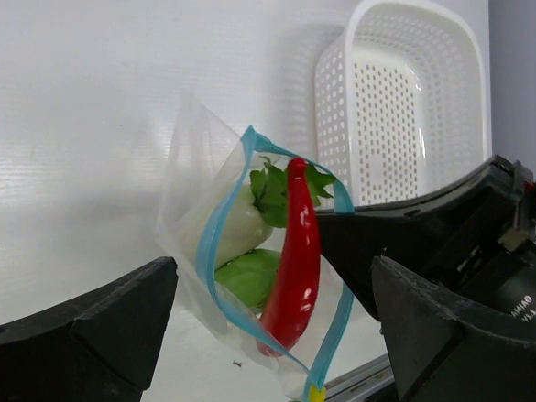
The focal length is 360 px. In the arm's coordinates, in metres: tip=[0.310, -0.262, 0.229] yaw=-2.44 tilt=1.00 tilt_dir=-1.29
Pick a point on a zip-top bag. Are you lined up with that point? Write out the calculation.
Zip-top bag: at (236, 226)
Where the gripper would land if lowered vertically: (155, 240)
Error right in the image ≈ 0.021 m
Error up in the image ≈ 0.015 m
Image right, in the arm's axes = (cos(yaw), sin(yaw)) = (cos(-2.44), sin(-2.44)) = (-0.764, -0.645)
Image up, in the arm's axes = (-sin(yaw), cos(yaw)) = (0.645, -0.764)
Move = error right * image right + error up * image up = 0.021 * (-0.764, -0.645) + 0.015 * (0.645, -0.764) = (-0.006, -0.025) m
Target = tip + move = (0.310, -0.262) + (-0.006, -0.025) = (0.304, -0.287) m
Distance to move = sqrt((-0.006)^2 + (-0.025)^2) = 0.026 m
Lined up (within 0.02 m)? 0.026 >= 0.02, so no
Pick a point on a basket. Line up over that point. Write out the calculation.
Basket: at (399, 82)
Where the gripper would land if lowered vertically: (155, 240)
Error right in the image ≈ 0.318 m
Error up in the image ≈ 0.205 m
Image right, in the arm's axes = (cos(yaw), sin(yaw)) = (cos(-2.44), sin(-2.44)) = (-0.764, -0.645)
Image up, in the arm's axes = (-sin(yaw), cos(yaw)) = (0.645, -0.764)
Move = error right * image right + error up * image up = 0.318 * (-0.764, -0.645) + 0.205 * (0.645, -0.764) = (-0.111, -0.362) m
Target = tip + move = (0.310, -0.262) + (-0.111, -0.362) = (0.199, -0.624) m
Distance to move = sqrt((-0.111)^2 + (-0.362)^2) = 0.379 m
Lined up before moving (within 0.02 m)? 0.379 >= 0.02, so no
